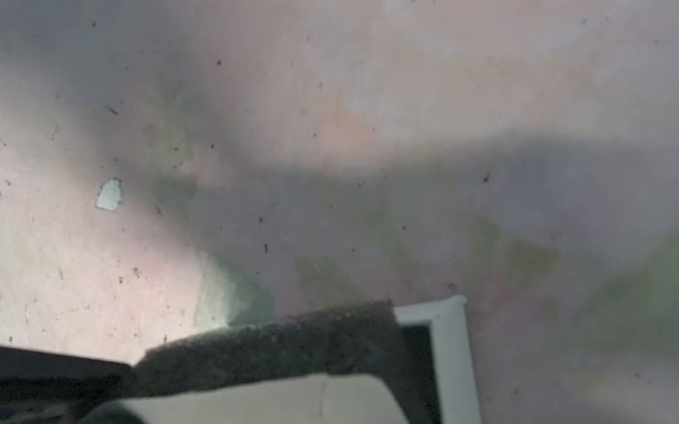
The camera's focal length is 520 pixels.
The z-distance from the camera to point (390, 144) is 13.2cm.
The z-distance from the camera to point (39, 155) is 18.3cm.
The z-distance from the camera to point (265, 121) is 14.6cm.
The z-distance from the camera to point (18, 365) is 9.3cm.
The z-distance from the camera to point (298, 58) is 14.2cm.
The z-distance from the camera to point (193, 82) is 15.6cm.
